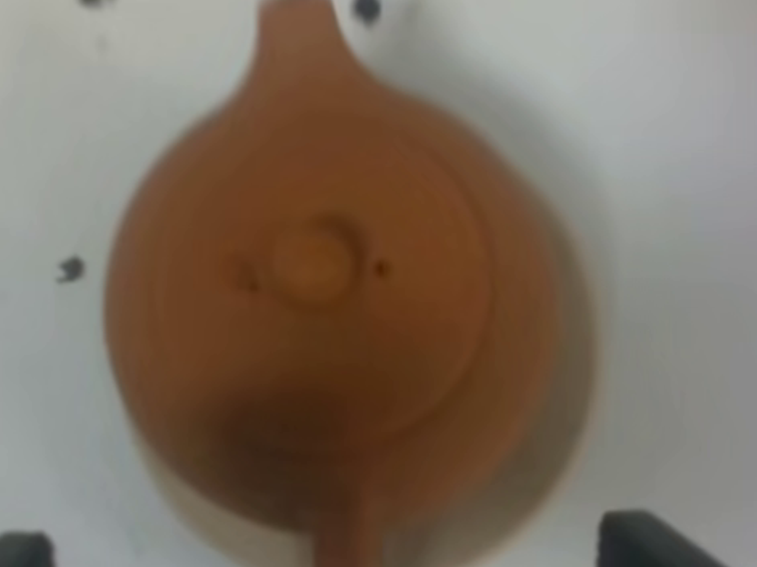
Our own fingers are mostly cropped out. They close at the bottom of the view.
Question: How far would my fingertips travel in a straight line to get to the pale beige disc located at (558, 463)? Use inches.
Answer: 4.5 in.

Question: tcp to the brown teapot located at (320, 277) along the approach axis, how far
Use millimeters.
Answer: 53 mm ahead.

